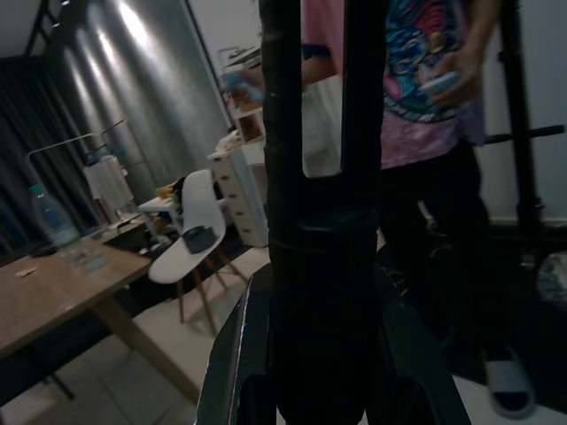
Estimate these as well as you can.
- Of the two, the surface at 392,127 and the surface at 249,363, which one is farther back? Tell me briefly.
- The surface at 392,127.
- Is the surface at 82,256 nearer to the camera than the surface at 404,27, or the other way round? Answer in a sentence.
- The surface at 404,27 is closer to the camera.
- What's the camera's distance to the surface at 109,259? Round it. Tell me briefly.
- Looks like 111 centimeters.
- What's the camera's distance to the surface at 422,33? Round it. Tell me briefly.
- Approximately 79 centimeters.
